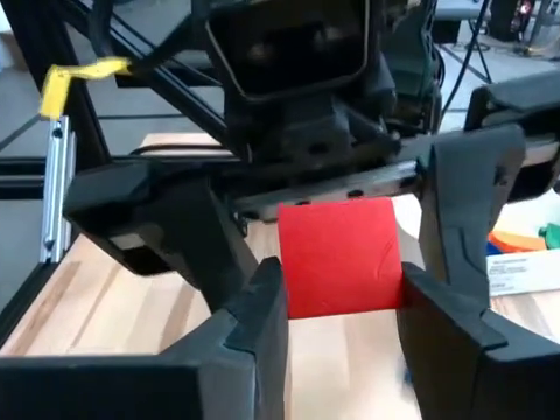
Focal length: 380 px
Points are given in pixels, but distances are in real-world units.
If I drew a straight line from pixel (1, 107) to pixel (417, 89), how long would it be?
330.2 centimeters
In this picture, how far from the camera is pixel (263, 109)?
13.0 centimeters
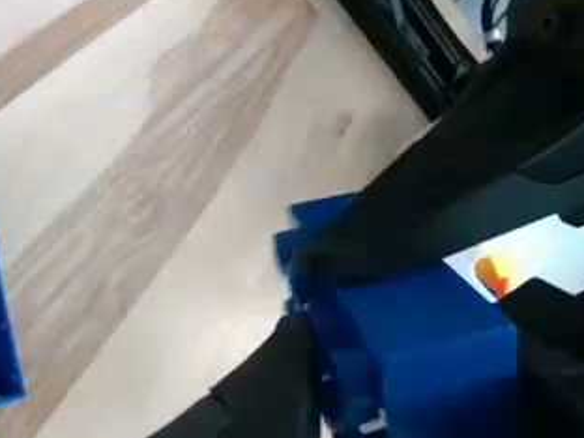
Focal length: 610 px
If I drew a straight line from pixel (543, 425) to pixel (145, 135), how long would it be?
24.9 centimeters
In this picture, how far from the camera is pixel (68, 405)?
22.6 centimeters
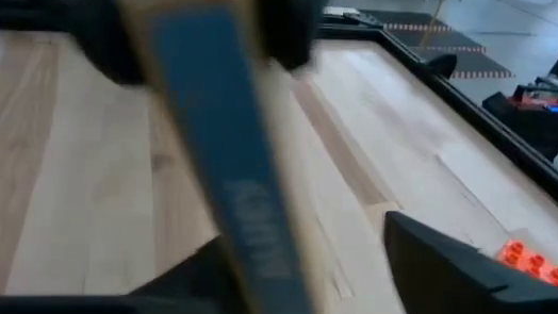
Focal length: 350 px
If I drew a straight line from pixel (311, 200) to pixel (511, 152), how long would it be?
27.5 centimeters
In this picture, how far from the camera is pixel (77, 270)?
23.2 centimeters
